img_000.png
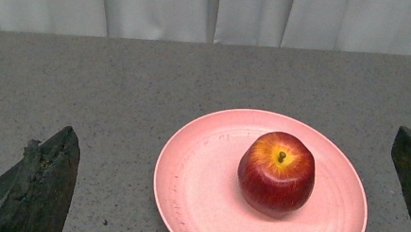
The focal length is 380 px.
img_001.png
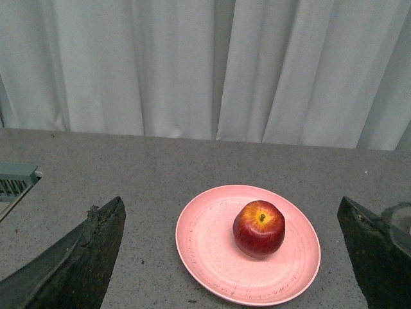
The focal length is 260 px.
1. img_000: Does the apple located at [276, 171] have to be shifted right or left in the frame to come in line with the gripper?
Left
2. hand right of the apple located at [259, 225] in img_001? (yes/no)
No
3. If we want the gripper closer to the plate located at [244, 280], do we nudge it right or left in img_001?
Right
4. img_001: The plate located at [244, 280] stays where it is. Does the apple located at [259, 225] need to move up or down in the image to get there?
Down
